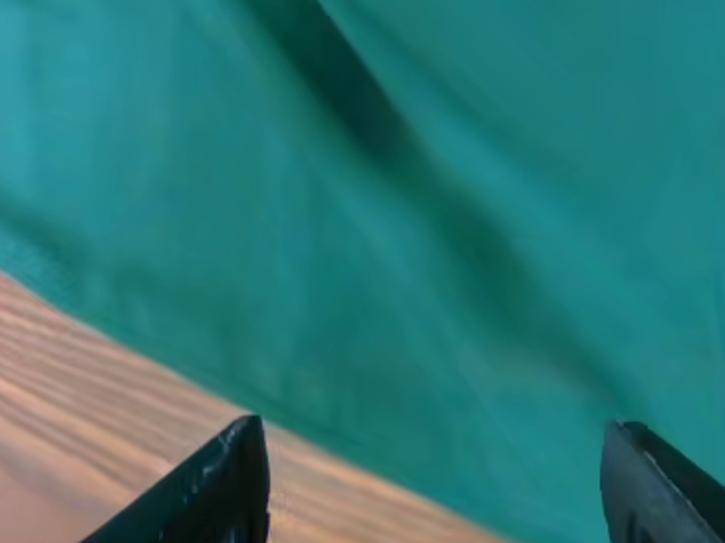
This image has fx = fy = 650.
Query: From the tips of the fingers, how far is it to the green cloth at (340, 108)? Give it in m. Number only.
Result: 0.153
